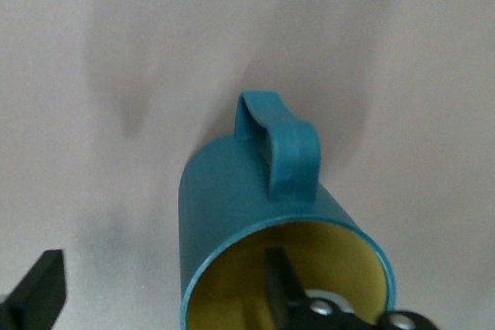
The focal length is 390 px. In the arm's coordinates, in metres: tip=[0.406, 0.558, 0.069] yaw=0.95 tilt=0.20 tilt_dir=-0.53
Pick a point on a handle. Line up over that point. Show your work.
Handle: pixel (286, 141)
Spot straight below the gripper: (169, 185)
Offset right in the image ≈ 0.045 m
Offset up in the image ≈ 0.054 m
Image right, in the arm's axes = (cos(yaw), sin(yaw)) = (cos(0.95), sin(0.95)) = (0.582, 0.813)
Image up, in the arm's axes = (-sin(yaw), cos(yaw)) = (-0.813, 0.582)
Move = offset right × image right + offset up × image up = 0.045 × (0.582, 0.813) + 0.054 × (-0.813, 0.582) = (-0.018, 0.068) m
New position = tip + move = (0.406, 0.558) + (-0.018, 0.068) = (0.388, 0.626) m
Length of the move = √((-0.018)² + 0.068²) = 0.070 m
Lined up to begin with (within 0.02 m)? 0.070 ≥ 0.02, so no
